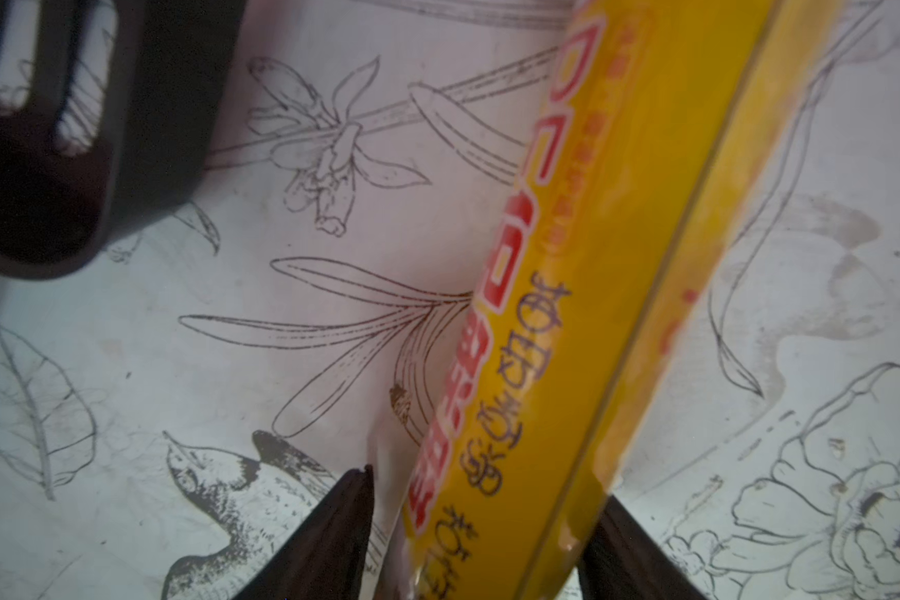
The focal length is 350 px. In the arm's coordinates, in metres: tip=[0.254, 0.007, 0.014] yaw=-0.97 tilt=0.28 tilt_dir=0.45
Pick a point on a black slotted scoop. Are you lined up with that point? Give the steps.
Black slotted scoop: at (76, 127)
Where the gripper would land: (473, 472)
Error right in the image ≈ -0.093 m
Error up in the image ≈ 0.089 m
Image right, in the arm's axes = (cos(yaw), sin(yaw)) = (cos(-0.97), sin(-0.97)) = (0.565, -0.825)
Image up, in the arm's axes = (-sin(yaw), cos(yaw)) = (0.825, 0.565)
Move = error right × image right + error up × image up = -0.093 × (0.565, -0.825) + 0.089 × (0.825, 0.565) = (0.021, 0.127) m
Goal = tip + move = (0.254, 0.007) + (0.021, 0.127) = (0.275, 0.134) m
Distance to move = √(0.021² + 0.127²) = 0.129 m
Lined up (within 0.02 m)? 0.129 ≥ 0.02, so no
